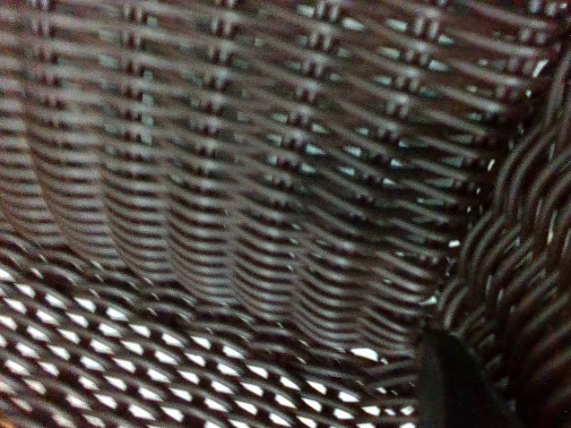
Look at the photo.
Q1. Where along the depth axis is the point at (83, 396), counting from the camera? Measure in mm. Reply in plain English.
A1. From the look of it, the point at (83, 396) is 201 mm from the camera.

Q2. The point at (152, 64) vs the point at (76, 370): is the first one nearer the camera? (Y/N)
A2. Y.

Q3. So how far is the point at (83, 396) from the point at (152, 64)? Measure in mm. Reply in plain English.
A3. Measured point to point, the point at (83, 396) and the point at (152, 64) are 131 mm apart.

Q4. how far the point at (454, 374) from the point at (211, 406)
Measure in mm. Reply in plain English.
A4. Straight-line distance, the point at (454, 374) to the point at (211, 406): 114 mm.

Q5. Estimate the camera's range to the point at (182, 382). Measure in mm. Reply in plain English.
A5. From where the picture was taken, the point at (182, 382) is about 194 mm away.

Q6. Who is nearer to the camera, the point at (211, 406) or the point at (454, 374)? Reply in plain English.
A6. Between the point at (211, 406) and the point at (454, 374), the one closer to the camera is the point at (454, 374).

